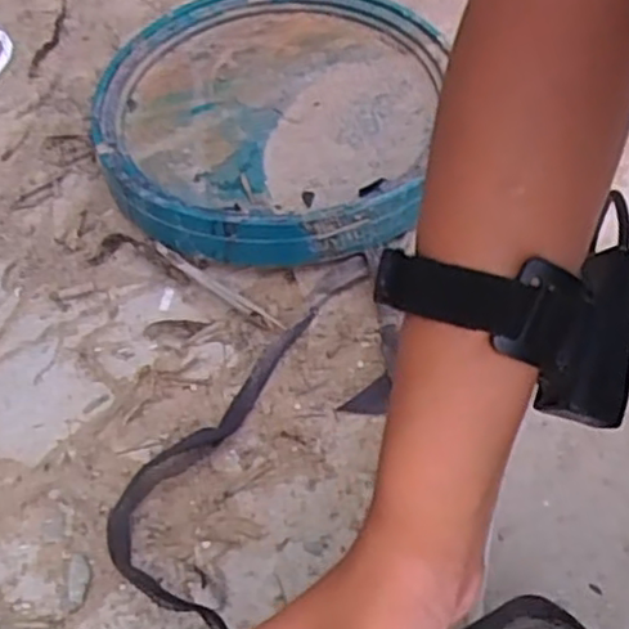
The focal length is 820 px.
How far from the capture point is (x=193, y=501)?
1.607ft

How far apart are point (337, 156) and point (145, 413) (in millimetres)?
248

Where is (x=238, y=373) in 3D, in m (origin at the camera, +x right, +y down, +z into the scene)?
(-0.051, 0.040, 0.554)

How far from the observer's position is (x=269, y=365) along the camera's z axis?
21.65 inches

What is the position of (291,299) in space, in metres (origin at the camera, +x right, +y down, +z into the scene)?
(-0.017, -0.011, 0.589)

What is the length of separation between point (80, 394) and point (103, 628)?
0.531ft

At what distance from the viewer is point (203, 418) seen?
0.532 m

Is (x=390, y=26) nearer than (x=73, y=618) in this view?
No

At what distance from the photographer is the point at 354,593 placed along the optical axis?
0.287 m

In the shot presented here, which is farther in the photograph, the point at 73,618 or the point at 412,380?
the point at 73,618

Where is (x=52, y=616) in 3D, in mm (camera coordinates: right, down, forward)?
(-148, 170, 452)

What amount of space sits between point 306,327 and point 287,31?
30.5 cm

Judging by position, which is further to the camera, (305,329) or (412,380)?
(305,329)

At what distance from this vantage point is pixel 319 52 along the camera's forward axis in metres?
0.720

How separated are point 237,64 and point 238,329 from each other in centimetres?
26.3

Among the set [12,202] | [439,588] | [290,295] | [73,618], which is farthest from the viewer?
[12,202]

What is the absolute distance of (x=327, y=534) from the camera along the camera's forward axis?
0.480m

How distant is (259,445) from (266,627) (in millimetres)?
215

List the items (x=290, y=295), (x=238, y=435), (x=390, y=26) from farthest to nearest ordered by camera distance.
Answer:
1. (x=390, y=26)
2. (x=290, y=295)
3. (x=238, y=435)

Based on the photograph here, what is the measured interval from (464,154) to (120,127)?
17.12 inches

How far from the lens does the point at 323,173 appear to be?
62.7cm

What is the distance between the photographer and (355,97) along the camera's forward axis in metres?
0.678

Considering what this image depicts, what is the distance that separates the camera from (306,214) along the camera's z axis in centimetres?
59.3
